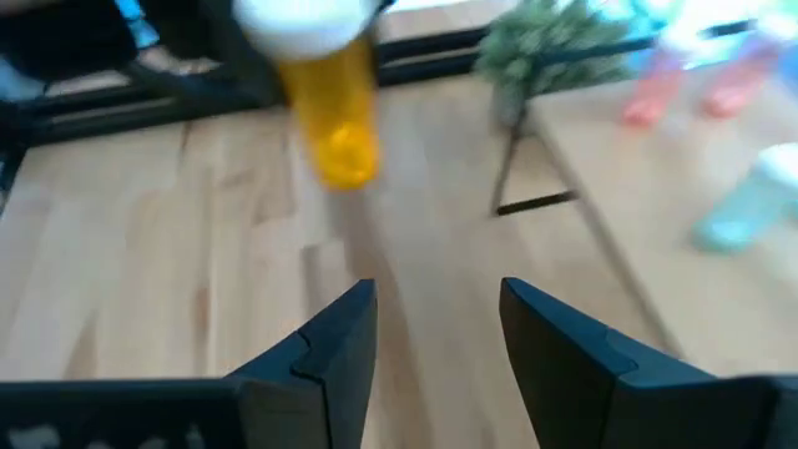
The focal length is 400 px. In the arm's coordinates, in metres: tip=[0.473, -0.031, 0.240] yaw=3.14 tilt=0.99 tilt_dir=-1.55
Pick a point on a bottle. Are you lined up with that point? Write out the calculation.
Bottle: pixel (761, 201)
Spot straight below the gripper: (432, 438)
Offset right in the image ≈ 0.160 m
Offset up in the image ≈ 0.074 m
Image right, in the arm's axes = (cos(yaw), sin(yaw)) = (cos(3.14), sin(3.14)) = (-1.000, 0.002)
Image up, in the arm's axes = (-sin(yaw), cos(yaw)) = (-0.002, -1.000)
Move = offset right × image right + offset up × image up = 0.160 × (-1.000, 0.002) + 0.074 × (-0.002, -1.000) = (-0.160, -0.074) m
New position = tip + move = (0.473, -0.031) + (-0.160, -0.074) = (0.313, -0.105) m
Length of the move = √((-0.160)² + (-0.074)²) = 0.176 m
Lined up (within 0.02 m)? 0.176 ≥ 0.02, so no
